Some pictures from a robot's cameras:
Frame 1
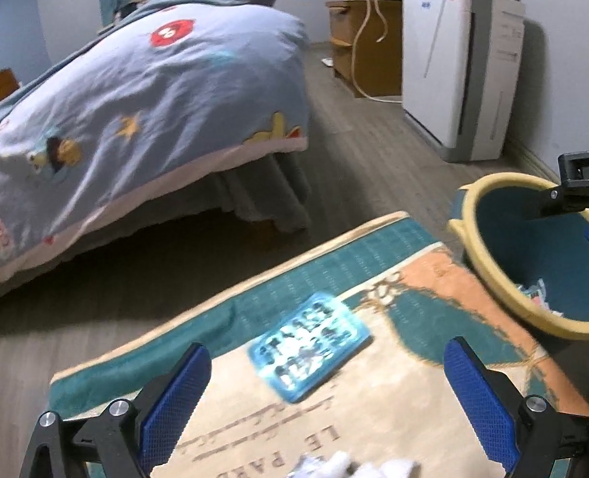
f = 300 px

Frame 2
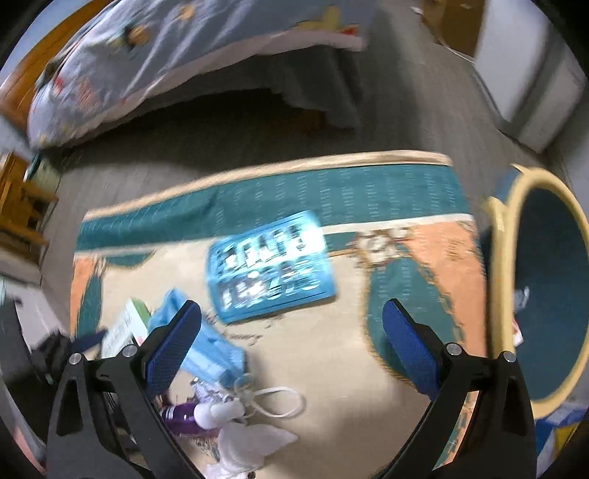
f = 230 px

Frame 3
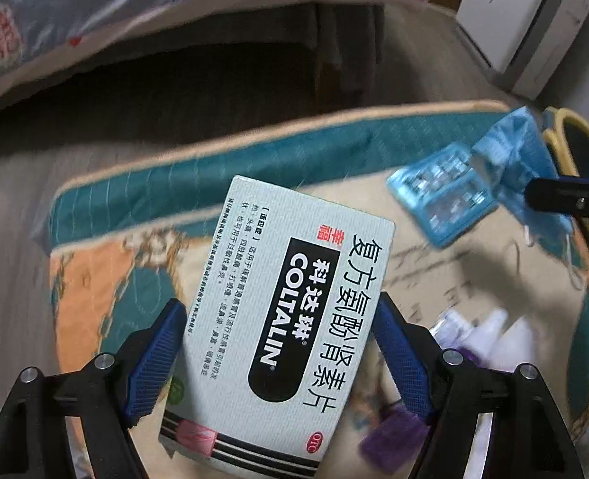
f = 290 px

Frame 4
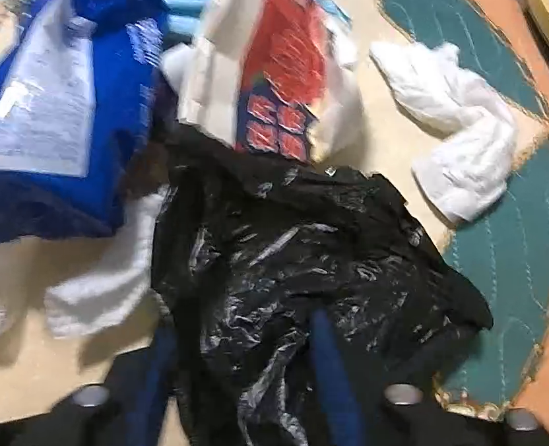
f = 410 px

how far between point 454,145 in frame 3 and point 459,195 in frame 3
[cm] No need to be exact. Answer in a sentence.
The real-world distance between point 454,145 in frame 3 and point 459,195 in frame 3 is approximately 6 cm.
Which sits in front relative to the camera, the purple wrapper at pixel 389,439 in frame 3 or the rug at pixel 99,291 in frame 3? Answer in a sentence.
Comparing how far the purple wrapper at pixel 389,439 in frame 3 and the rug at pixel 99,291 in frame 3 are from the camera, the nearer is the purple wrapper.
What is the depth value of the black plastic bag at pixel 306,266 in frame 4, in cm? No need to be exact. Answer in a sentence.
The black plastic bag at pixel 306,266 in frame 4 lies at roughly 13 cm from the camera.
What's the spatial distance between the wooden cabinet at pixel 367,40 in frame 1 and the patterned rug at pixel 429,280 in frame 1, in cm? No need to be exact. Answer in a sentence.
The 3D distance between the wooden cabinet at pixel 367,40 in frame 1 and the patterned rug at pixel 429,280 in frame 1 comes to 122 cm.
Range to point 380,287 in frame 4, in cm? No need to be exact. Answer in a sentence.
The range from the camera to point 380,287 in frame 4 is 13 cm.
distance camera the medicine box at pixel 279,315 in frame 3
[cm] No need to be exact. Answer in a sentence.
The medicine box at pixel 279,315 in frame 3 appears at a camera distance of 11 cm.
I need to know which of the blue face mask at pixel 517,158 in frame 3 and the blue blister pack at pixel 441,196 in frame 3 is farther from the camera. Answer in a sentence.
Out of the blue face mask at pixel 517,158 in frame 3 and the blue blister pack at pixel 441,196 in frame 3, the one further from the camera is the blue blister pack.
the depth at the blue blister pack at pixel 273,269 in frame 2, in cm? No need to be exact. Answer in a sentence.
The blue blister pack at pixel 273,269 in frame 2 lies at roughly 16 cm from the camera.
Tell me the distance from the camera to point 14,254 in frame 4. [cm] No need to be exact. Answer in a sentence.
Relative to the camera, point 14,254 in frame 4 sits at a depth of 16 cm.
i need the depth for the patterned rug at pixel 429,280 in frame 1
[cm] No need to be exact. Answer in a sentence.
The distance from the camera to the patterned rug at pixel 429,280 in frame 1 is 27 cm.
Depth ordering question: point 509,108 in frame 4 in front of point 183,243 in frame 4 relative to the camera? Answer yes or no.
no
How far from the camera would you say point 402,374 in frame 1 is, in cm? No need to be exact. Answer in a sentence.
Judging by eye, point 402,374 in frame 1 is 22 cm from the camera.
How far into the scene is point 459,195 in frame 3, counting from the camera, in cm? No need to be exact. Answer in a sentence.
Looking through the camera, point 459,195 in frame 3 is about 21 cm away.
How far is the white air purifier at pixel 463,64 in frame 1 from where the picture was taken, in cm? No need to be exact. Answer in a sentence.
Judging by eye, the white air purifier at pixel 463,64 in frame 1 is 60 cm from the camera.
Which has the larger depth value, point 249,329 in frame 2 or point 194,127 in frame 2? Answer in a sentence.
Comparing how far point 249,329 in frame 2 and point 194,127 in frame 2 are from the camera, the farther is point 194,127 in frame 2.
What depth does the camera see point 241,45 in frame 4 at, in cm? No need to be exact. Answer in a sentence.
Relative to the camera, point 241,45 in frame 4 sits at a depth of 15 cm.
